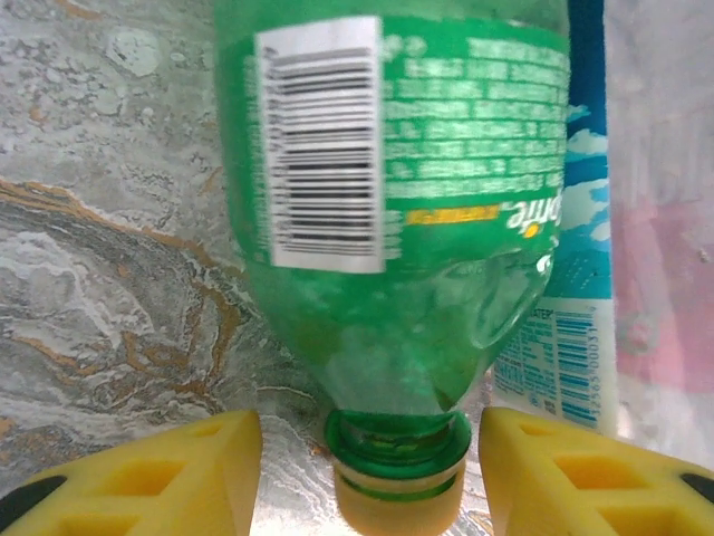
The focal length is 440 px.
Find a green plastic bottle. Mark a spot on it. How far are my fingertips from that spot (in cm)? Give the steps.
Where the fingertips would meet: at (368, 433), depth ≈ 9.3 cm
Green plastic bottle: at (393, 131), depth ≈ 5.4 cm
Forward = object depth − fingertip depth = 5.4 − 9.3 = -3.9 cm
Right of the fingertips ≈ 0.2 cm
Down from the fingertips ≈ -5.2 cm
Distance = √(forward² + right² + down²) = √((-3.9)² + 0.2² + (-5.2)²) = 6.5 cm
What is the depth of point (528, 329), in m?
0.093
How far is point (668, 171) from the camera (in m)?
0.155
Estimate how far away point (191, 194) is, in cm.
10.0
